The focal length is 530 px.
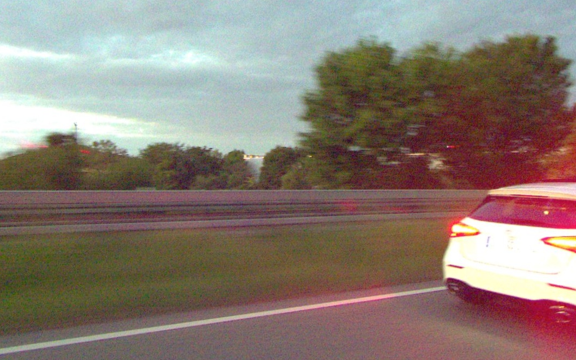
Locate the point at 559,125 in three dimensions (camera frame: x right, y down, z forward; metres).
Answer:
(17.40, -3.44, 37.16)

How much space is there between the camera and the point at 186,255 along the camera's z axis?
690 centimetres

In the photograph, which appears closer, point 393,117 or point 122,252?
point 122,252

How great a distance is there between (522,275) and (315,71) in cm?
2724

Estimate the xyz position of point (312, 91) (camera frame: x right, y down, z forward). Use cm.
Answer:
(135, -513, 3233)

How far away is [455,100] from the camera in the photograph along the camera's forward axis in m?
28.6

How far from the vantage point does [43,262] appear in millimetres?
5972

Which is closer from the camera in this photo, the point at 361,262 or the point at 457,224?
the point at 457,224

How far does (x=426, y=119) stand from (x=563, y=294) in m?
24.6

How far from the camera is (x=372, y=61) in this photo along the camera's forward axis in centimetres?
2880

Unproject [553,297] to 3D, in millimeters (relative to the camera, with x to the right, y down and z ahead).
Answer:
(2022, 871, 4427)

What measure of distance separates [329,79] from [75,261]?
23882mm

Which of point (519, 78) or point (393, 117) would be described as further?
point (519, 78)

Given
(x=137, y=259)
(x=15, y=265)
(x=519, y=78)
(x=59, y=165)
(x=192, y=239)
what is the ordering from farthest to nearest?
1. (x=519, y=78)
2. (x=59, y=165)
3. (x=192, y=239)
4. (x=137, y=259)
5. (x=15, y=265)

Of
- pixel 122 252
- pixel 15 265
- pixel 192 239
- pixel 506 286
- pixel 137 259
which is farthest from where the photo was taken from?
pixel 192 239

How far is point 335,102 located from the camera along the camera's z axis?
29044mm

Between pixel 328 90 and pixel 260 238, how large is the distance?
21.3 m

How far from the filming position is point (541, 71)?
36.8 meters

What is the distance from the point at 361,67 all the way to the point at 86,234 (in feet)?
74.8

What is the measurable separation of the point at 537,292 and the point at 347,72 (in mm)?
25221

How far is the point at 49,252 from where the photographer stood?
6181 millimetres

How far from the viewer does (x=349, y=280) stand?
7.14 metres

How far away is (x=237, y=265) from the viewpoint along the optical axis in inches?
276
